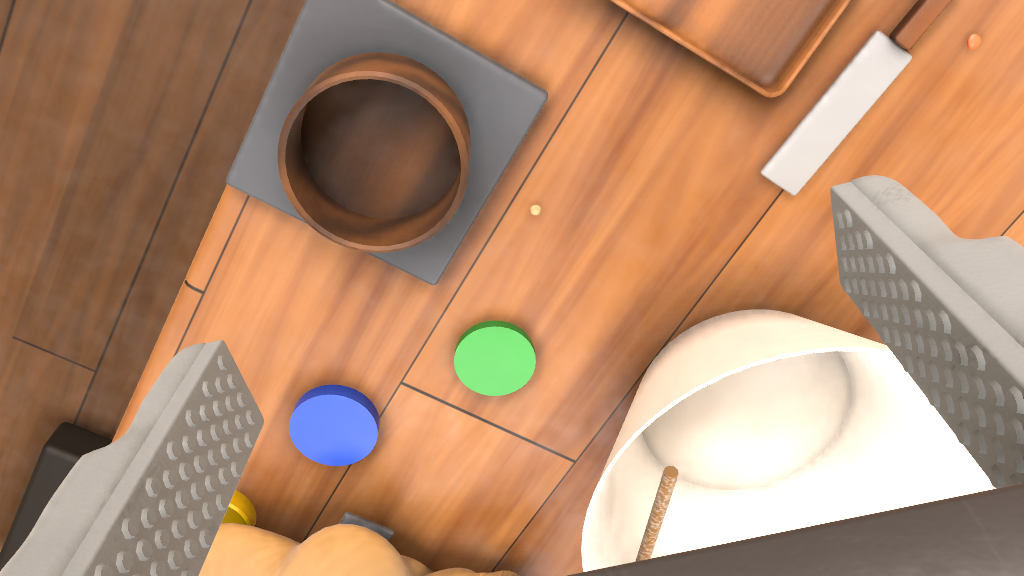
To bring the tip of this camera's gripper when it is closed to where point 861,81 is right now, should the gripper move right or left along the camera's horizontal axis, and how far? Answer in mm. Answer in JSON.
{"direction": "right", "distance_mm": 196}

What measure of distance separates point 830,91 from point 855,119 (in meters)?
0.024

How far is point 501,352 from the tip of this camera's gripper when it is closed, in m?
0.397

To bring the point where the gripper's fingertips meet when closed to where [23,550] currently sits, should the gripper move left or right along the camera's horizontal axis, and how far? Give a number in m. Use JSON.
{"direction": "left", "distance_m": 0.068}

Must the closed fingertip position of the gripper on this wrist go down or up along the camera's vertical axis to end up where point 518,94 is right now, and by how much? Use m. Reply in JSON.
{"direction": "up", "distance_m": 0.113}

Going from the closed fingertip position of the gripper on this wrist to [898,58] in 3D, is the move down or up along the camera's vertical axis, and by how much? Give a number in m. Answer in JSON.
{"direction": "up", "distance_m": 0.133}

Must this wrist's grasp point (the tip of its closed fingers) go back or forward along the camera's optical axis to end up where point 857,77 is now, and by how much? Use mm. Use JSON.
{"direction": "forward", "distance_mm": 321}

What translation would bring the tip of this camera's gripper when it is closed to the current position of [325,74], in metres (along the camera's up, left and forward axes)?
(0.116, 0.101, 0.285)

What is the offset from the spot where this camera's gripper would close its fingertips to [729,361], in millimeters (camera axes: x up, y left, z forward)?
(-34, -109, 277)

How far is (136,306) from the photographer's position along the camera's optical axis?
1362mm

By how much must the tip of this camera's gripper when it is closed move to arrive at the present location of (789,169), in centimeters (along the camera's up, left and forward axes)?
(7.5, -16.3, 34.5)

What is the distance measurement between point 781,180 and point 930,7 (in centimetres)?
11.9

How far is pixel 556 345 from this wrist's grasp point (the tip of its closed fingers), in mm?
405

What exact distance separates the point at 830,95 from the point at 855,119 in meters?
0.022

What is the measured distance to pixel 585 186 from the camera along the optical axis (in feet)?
1.655

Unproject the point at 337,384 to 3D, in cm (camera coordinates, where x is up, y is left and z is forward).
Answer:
(-6.5, 11.8, 56.6)

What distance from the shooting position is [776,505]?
0.596 m

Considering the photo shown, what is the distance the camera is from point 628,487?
0.549m

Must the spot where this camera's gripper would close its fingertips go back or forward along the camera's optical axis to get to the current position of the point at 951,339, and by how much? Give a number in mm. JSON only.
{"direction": "back", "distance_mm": 48}

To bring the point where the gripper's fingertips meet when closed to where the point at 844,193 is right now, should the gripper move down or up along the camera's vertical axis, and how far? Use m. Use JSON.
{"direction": "up", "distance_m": 0.020}
